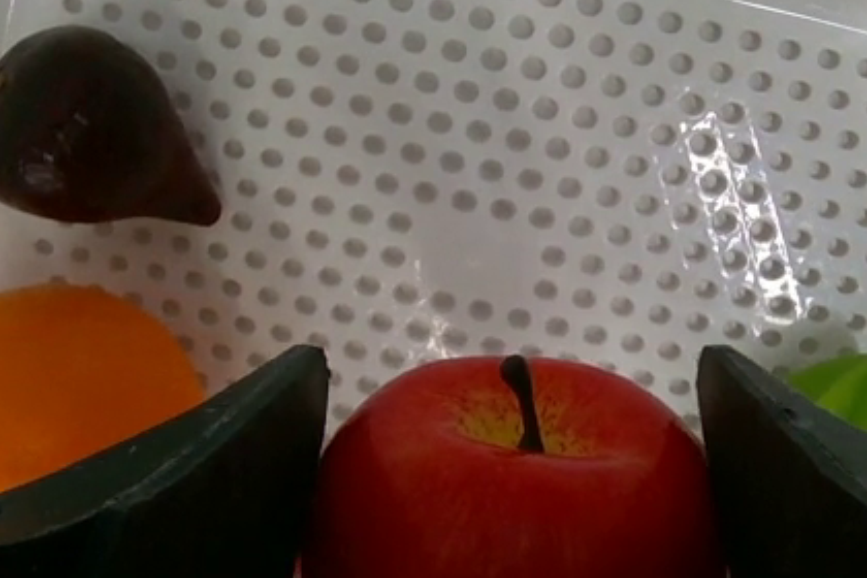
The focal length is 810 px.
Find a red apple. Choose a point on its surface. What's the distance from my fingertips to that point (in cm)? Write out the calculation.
Where the fingertips would meet: pixel (512, 360), depth ≈ 14.9 cm
Red apple: pixel (512, 554), depth ≈ 9.9 cm
Ahead = object depth - fingertip depth = 9.9 - 14.9 = -5.0 cm
Right of the fingertips ≈ 0.1 cm
Down from the fingertips ≈ 1.7 cm
Distance = √(ahead² + right² + down²) = √((-5.0)² + 0.1² + 1.7²) = 5.3 cm
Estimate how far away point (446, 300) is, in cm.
24.9
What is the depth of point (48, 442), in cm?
18.8
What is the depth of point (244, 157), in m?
0.243
